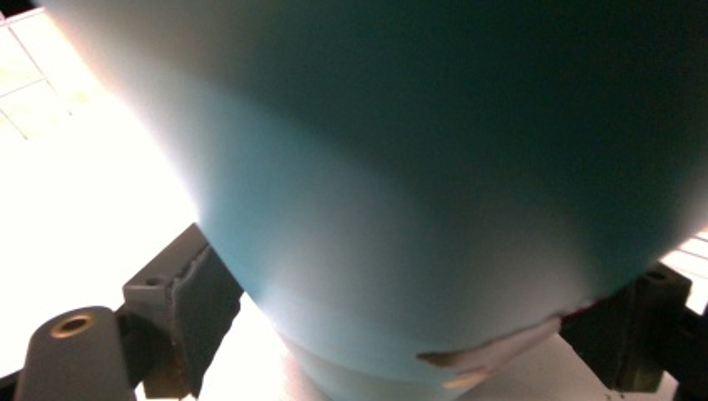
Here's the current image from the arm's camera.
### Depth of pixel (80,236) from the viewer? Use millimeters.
156

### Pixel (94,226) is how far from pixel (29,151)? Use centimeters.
8.0

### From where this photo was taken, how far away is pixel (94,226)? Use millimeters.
160

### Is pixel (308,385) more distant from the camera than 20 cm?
no

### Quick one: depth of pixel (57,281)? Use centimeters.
14.1

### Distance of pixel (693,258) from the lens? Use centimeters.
15.3

